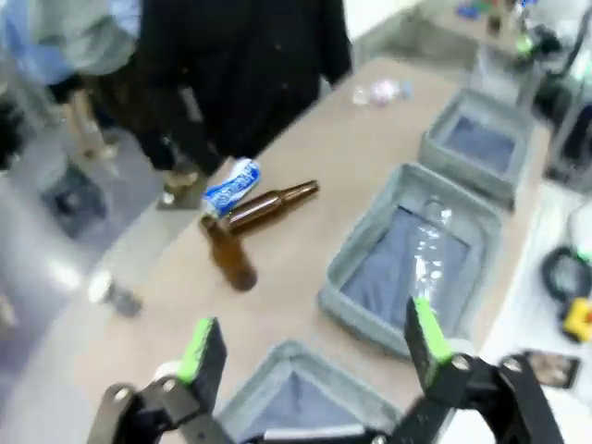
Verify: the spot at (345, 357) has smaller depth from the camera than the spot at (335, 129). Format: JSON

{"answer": true}

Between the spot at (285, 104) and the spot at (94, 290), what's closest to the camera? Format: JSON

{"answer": "spot at (94, 290)"}

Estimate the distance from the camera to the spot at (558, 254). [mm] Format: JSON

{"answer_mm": 636}

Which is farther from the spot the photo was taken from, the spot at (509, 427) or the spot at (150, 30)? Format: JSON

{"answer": "spot at (150, 30)"}

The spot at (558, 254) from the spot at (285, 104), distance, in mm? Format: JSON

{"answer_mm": 773}

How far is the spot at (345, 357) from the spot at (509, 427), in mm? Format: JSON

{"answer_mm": 455}

